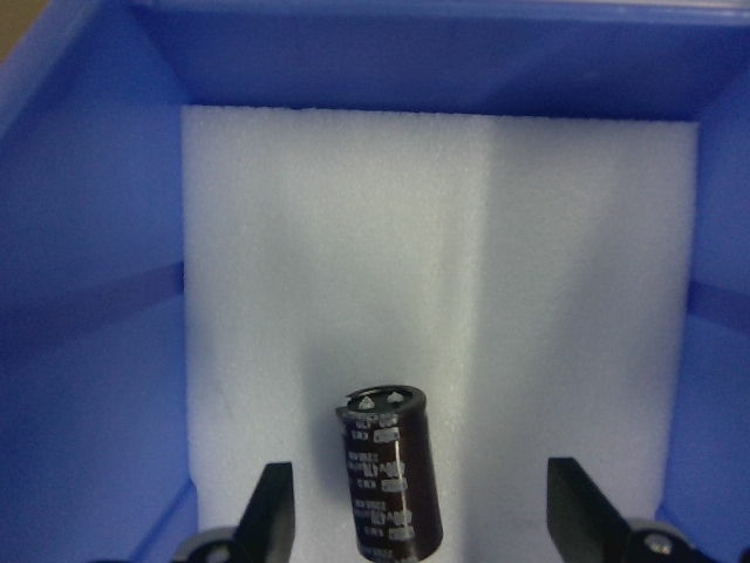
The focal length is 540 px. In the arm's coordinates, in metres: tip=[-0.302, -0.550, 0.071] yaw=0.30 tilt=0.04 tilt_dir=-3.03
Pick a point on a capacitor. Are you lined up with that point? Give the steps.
Capacitor: pixel (383, 419)
Where the gripper would land: (415, 445)
Offset right in the image: about -0.010 m
Offset up in the image: about 0.011 m
Image right, in the arm's axes = (cos(yaw), sin(yaw)) = (cos(0.30), sin(0.30)) = (0.955, 0.296)
Image up, in the arm's axes = (-sin(yaw), cos(yaw)) = (-0.296, 0.955)
Move = offset right * image right + offset up * image up = -0.010 * (0.955, 0.296) + 0.011 * (-0.296, 0.955) = (-0.013, 0.008) m
New position = tip + move = (-0.302, -0.550) + (-0.013, 0.008) = (-0.315, -0.542) m
Length of the move = sqrt((-0.013)^2 + 0.008^2) = 0.015 m
Lined up (within 0.02 m)? 0.015 < 0.02, so yes
